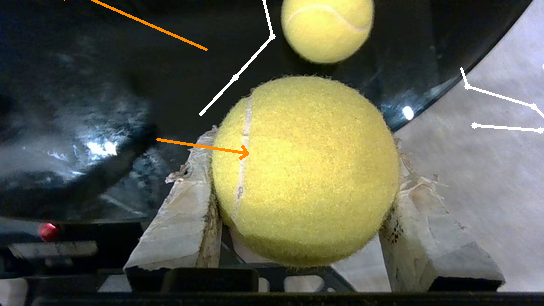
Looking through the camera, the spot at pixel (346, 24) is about 18.4 centimeters away.
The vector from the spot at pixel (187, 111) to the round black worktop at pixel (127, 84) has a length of 5.9 centimeters.
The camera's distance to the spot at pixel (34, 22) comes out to 23.9 centimeters.
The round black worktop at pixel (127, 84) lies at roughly 24.3 centimeters from the camera.
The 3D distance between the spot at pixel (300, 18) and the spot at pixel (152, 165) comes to 17.5 centimeters.
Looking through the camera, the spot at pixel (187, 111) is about 24.5 centimeters away.
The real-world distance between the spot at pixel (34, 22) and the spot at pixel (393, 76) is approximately 32.2 centimeters.
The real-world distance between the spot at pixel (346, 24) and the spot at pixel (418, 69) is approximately 10.9 centimeters.
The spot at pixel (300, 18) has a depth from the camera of 18.8 centimeters.
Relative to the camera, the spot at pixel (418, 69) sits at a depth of 25.2 centimeters.
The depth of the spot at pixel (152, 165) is 24.7 centimeters.
